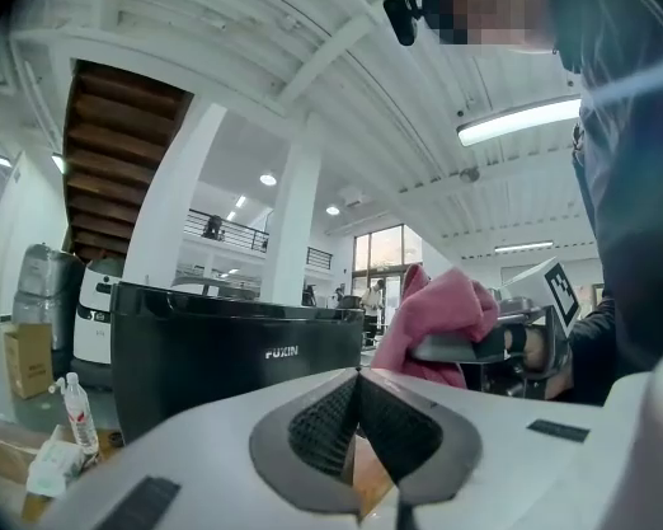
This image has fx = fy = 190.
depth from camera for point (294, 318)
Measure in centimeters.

Around 29.5cm.

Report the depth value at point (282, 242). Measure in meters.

Around 1.269m.

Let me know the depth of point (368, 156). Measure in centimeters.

Around 204.9cm.

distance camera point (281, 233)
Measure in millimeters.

Around 1277mm.

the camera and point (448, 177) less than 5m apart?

Yes.

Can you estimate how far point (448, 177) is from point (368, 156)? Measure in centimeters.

Around 104.9cm.

